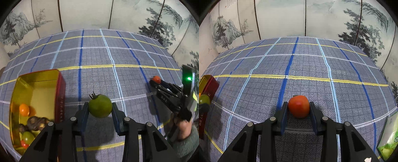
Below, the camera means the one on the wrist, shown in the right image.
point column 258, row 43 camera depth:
35 cm
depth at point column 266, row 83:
16 cm
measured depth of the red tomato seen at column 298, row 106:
10 cm
